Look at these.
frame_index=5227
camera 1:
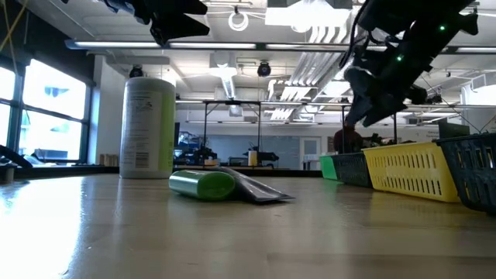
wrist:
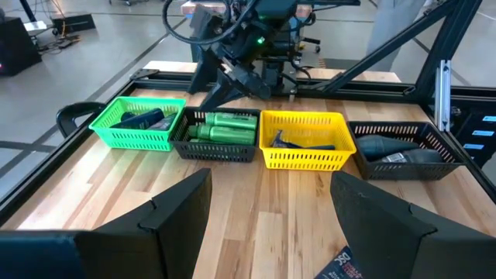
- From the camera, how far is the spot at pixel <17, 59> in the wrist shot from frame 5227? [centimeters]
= 276.6
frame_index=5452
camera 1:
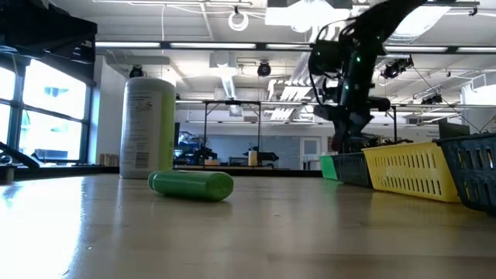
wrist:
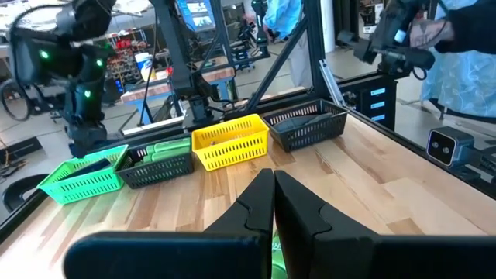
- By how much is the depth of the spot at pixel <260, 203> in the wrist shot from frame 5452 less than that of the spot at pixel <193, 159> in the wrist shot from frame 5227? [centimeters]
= 38.0
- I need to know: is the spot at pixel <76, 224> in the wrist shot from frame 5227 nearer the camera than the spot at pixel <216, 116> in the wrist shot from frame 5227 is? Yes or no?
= yes
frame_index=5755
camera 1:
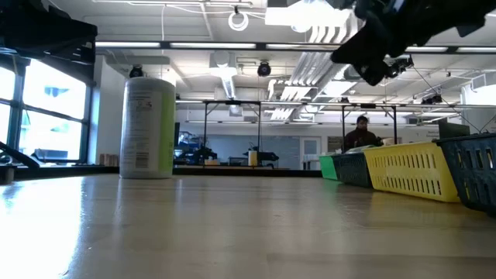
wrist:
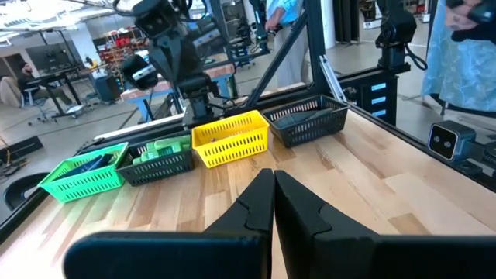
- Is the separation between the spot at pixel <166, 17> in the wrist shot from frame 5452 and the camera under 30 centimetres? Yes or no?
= no
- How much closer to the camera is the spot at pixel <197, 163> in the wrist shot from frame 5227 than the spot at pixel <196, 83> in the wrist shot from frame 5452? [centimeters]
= 22.8
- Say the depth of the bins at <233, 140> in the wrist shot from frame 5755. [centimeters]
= 48.4
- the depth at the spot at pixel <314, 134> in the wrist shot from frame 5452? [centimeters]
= 50.6
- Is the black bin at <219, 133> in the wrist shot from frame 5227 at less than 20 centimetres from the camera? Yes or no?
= no
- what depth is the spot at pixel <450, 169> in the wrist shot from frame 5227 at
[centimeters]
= 39.0
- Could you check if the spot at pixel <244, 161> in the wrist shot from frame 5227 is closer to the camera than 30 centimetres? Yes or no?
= no
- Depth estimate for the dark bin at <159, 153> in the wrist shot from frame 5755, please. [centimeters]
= 51.1
